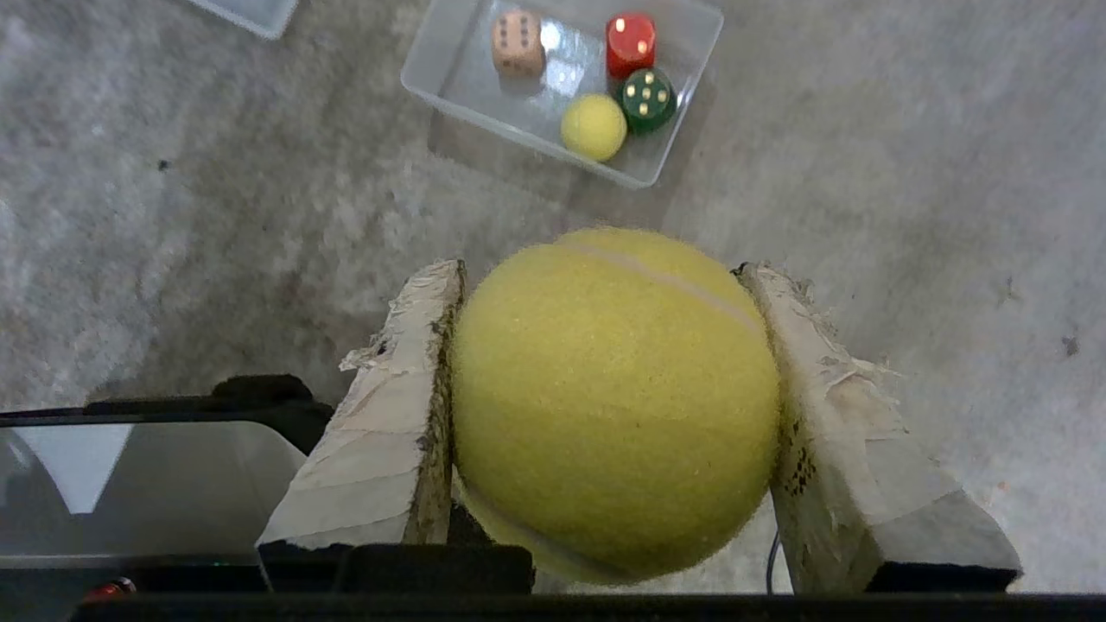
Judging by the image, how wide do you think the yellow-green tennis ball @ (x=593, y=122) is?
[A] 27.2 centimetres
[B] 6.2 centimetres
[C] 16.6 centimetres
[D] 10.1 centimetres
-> [B]
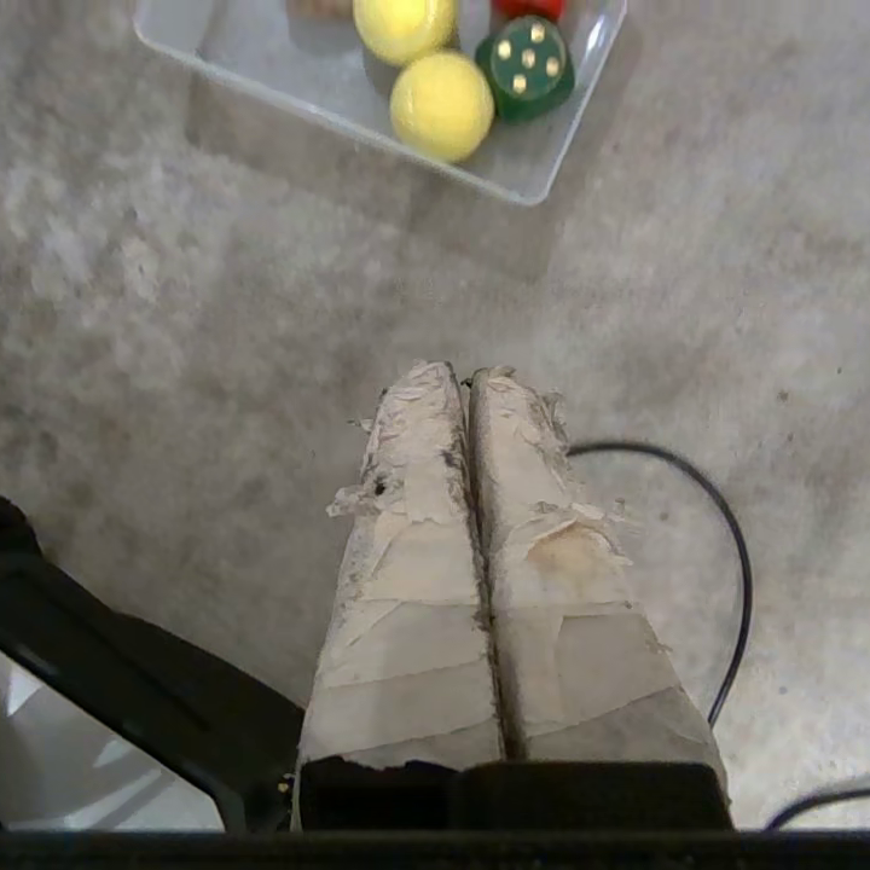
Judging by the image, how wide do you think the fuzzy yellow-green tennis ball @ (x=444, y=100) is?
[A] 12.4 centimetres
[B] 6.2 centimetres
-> [B]
